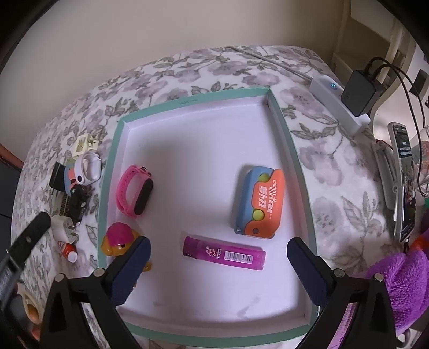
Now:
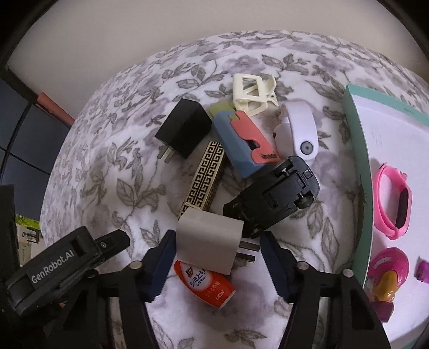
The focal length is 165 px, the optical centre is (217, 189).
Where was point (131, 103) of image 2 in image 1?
[49, 157]
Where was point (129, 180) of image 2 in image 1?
[48, 209]
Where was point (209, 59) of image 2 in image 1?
[84, 116]
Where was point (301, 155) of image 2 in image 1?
[79, 182]
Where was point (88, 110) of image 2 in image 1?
[29, 159]
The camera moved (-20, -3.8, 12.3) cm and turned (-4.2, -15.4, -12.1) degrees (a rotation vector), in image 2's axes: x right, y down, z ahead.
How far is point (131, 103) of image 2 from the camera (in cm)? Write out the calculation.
In image 1: (49, 157)
Lens distortion: too large to triangulate
Depth by eye ≈ 27.2 cm
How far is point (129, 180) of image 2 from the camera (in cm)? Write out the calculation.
In image 1: (48, 209)
Lens distortion: too large to triangulate
Depth by eye ≈ 19.5 cm
